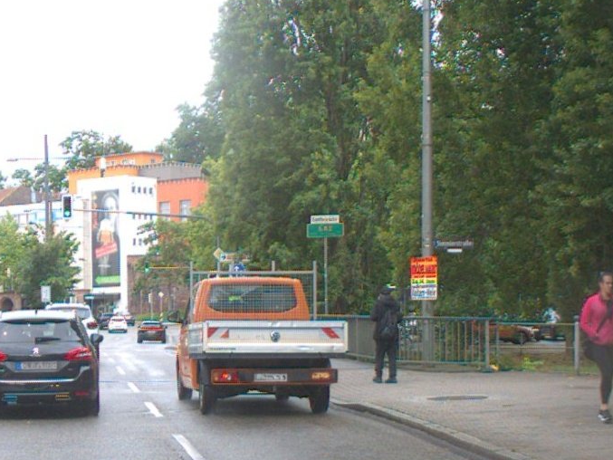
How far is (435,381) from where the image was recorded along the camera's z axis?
2499cm

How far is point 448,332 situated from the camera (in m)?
32.9

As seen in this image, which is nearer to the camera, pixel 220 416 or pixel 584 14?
pixel 220 416

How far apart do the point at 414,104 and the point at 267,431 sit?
20048mm

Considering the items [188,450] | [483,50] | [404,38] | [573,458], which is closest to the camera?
[573,458]

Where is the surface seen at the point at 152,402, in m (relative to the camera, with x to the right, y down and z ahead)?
(-2.39, 2.57, 22.77)

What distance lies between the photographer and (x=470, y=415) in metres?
18.3

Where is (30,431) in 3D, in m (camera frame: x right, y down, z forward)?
(-3.31, 2.32, 17.31)

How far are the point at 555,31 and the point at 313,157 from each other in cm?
3050

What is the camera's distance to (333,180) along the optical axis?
5969cm

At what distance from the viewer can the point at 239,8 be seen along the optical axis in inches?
2482

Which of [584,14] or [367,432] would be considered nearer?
[367,432]

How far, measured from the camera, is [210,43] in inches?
2502

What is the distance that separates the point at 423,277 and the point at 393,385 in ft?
22.3

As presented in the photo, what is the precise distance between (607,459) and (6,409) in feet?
33.4

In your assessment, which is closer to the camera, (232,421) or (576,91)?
(232,421)

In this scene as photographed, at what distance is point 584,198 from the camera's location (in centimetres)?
2958

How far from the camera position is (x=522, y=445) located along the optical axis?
14988mm

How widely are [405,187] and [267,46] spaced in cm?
2851

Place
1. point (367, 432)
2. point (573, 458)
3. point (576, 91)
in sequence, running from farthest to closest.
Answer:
point (576, 91)
point (367, 432)
point (573, 458)

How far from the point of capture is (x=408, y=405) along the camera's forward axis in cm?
2005

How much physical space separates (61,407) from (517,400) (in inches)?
258

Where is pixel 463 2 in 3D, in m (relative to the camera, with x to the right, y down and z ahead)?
(3.74, -5.24, 36.71)
